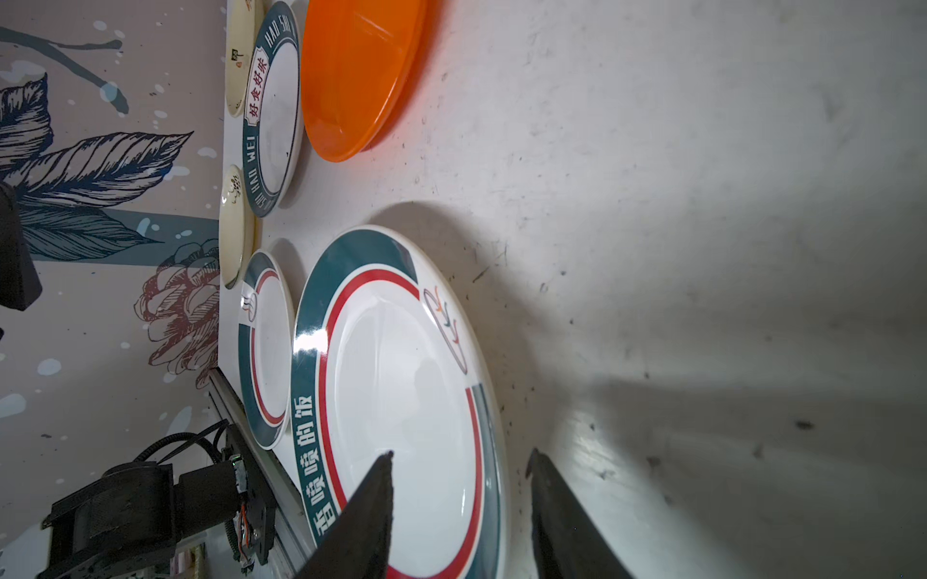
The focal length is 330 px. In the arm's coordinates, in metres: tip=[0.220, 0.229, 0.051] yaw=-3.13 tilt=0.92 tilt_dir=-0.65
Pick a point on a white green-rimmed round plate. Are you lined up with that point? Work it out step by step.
White green-rimmed round plate: pixel (391, 387)
Where the gripper would land if it went straight down: (498, 453)
Error right in the picture: about -0.098 m
Error up in the picture: about -0.001 m
Picture right, in the arm's axes = (cos(yaw), sin(yaw)) = (cos(-3.13), sin(-3.13)) = (-1.000, -0.012)
Picture up, in the arm's axes = (-sin(yaw), cos(yaw)) = (0.012, -1.000)
Move = error right * picture right + error up * picture up = -0.098 * (-1.000, -0.012) + (-0.001) * (0.012, -1.000) = (0.098, 0.002) m
Goal = tip + move = (0.220, 0.229) + (0.098, 0.002) = (0.318, 0.231) m
Length of the move = sqrt(0.098^2 + 0.002^2) = 0.098 m
Lined up (within 0.02 m)? 0.098 >= 0.02, so no
